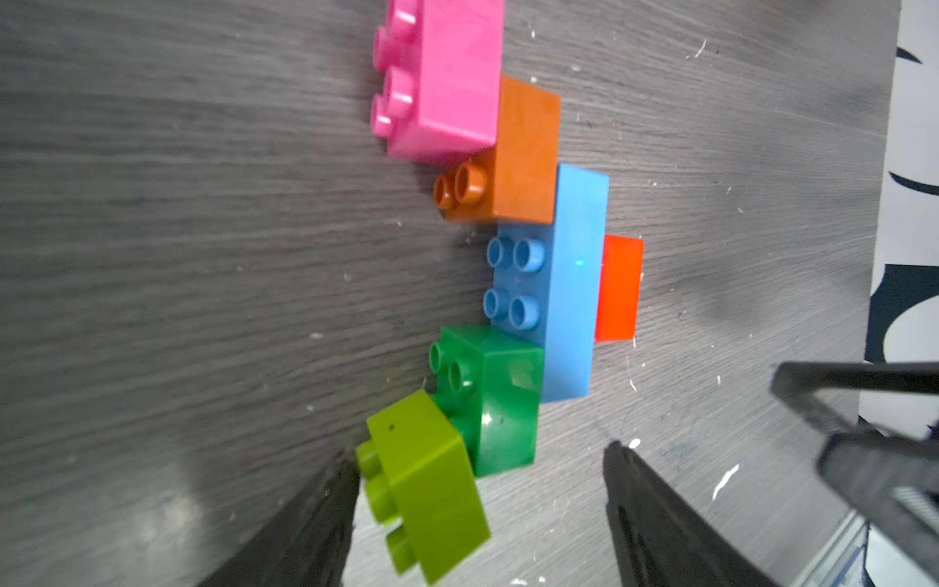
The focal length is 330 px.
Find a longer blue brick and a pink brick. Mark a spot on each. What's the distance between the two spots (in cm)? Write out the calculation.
Longer blue brick: at (546, 259), depth ≈ 8.8 cm
Pink brick: at (438, 41), depth ≈ 6.8 cm
Gap across the image ≈ 4.9 cm
Depth gap = 8.8 - 6.8 = 2.0 cm
Distance = √(gap across the image² + depth gap²) = √(4.9² + 2.0²) = 5.3 cm
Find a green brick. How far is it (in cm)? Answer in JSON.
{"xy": [487, 365], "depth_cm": 8.1}
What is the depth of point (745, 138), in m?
0.188
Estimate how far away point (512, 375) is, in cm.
8.4
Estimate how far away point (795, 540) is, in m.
0.300
